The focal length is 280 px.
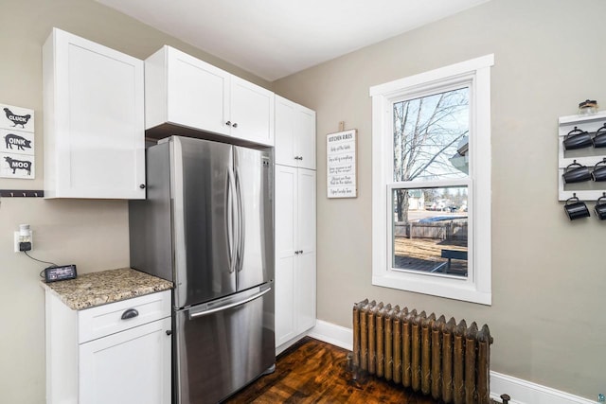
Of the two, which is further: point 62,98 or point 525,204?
point 525,204

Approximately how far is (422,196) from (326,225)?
97 centimetres

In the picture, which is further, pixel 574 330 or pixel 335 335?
pixel 335 335

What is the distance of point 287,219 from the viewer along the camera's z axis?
259cm

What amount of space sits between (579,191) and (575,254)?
391mm

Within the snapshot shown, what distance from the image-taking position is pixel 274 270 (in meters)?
2.41

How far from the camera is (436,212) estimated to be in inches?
92.0

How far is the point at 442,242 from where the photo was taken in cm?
232

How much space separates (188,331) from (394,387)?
1588mm

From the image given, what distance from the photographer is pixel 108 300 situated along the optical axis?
1.44 metres

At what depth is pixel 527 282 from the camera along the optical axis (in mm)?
1887

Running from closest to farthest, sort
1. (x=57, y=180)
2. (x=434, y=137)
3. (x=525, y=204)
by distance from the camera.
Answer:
(x=57, y=180)
(x=525, y=204)
(x=434, y=137)

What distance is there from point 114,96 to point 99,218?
0.84 metres

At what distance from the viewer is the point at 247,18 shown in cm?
218

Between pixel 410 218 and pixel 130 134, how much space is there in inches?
89.4

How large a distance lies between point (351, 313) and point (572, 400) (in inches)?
61.5

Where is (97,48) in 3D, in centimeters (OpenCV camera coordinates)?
(-126, -94, 171)

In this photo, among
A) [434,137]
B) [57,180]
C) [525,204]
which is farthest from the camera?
[434,137]

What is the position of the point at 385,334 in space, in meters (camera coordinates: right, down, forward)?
(0.63, 1.00, 2.11)

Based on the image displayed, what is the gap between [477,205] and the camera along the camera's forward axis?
205cm

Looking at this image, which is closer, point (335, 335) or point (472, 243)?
point (472, 243)

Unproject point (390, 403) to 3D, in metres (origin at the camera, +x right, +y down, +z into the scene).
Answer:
(0.61, 1.41, 1.96)

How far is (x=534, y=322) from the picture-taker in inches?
73.5
